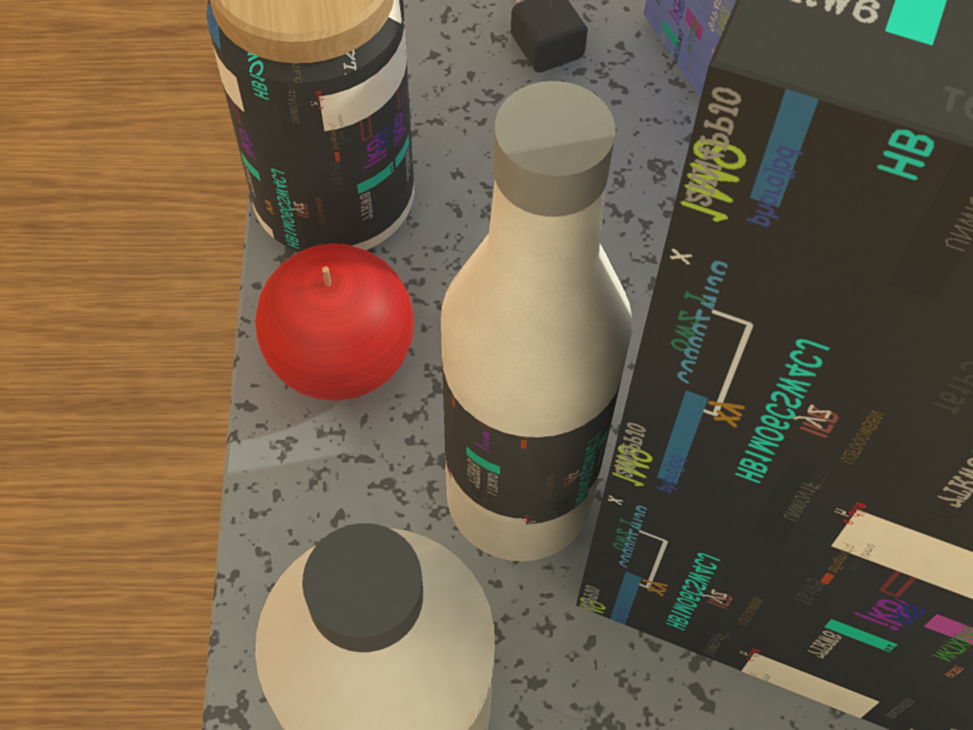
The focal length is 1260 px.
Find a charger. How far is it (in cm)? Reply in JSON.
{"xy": [548, 32], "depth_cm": 60.6}
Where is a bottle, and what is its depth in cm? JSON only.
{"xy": [535, 333], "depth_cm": 36.2}
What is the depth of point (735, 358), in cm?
30.0
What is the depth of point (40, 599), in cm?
136.1
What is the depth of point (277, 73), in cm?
46.1
